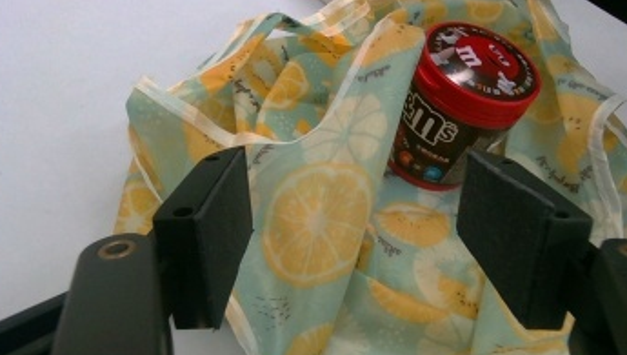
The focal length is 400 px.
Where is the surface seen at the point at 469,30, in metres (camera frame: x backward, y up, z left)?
(-0.210, 0.079, -0.084)

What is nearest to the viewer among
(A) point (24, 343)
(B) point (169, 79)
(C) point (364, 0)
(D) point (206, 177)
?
(A) point (24, 343)

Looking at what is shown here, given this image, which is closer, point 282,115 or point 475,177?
point 475,177

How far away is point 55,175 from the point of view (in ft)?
0.664

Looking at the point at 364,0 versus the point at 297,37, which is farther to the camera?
the point at 364,0

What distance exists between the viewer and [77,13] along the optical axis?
27.8cm

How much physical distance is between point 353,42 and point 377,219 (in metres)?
0.131

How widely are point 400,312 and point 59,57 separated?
25.0cm

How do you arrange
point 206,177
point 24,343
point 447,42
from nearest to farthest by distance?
point 24,343 → point 206,177 → point 447,42

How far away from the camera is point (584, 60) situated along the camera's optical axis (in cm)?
38.0

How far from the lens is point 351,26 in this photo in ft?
0.917

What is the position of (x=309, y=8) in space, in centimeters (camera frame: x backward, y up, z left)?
(-33.1, 14.0, 0.3)

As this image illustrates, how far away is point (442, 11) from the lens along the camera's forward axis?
25.8 cm

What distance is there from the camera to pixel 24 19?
26.5 cm

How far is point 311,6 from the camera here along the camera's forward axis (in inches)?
13.12

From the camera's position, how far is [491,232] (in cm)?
9.5

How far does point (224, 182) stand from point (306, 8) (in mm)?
280

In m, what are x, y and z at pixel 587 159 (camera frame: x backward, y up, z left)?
(-0.192, 0.009, -0.138)

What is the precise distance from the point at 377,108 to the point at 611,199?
12.7 centimetres

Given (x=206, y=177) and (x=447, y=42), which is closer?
(x=206, y=177)

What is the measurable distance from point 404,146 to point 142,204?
0.446ft

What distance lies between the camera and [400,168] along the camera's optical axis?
9.02 inches

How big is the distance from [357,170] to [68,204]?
0.140 m
